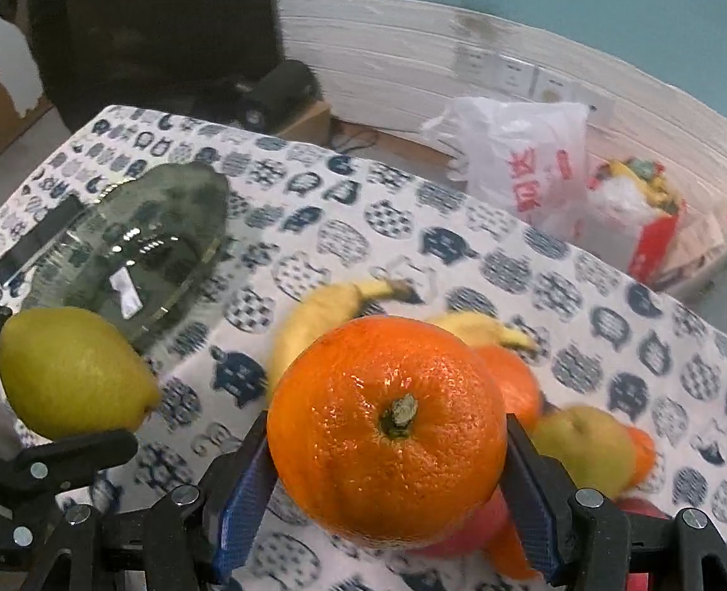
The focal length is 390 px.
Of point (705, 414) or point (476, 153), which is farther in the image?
point (476, 153)

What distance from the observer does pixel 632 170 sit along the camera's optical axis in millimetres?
556

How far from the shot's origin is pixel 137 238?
373mm

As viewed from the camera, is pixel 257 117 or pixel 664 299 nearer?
pixel 664 299

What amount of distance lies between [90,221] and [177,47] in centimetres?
55.6

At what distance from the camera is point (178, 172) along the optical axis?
1.181 ft

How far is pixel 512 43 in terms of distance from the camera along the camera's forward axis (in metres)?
0.605

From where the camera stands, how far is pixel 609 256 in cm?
56.2

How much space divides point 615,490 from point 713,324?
0.674m

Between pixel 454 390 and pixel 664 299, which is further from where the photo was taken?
pixel 664 299

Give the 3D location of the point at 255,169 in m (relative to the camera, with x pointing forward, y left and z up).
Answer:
(0.385, 0.114, 0.133)

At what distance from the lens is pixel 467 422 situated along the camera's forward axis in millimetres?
77

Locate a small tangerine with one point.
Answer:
(640,450)

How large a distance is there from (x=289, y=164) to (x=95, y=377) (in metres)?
0.308

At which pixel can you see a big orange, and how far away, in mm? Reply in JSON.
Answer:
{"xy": [385, 431], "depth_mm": 74}

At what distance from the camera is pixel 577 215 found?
68.9 cm

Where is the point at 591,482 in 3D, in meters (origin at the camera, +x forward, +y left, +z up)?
(0.152, -0.112, -0.091)

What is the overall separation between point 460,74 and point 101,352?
83.4cm

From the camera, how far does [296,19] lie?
2.667 ft
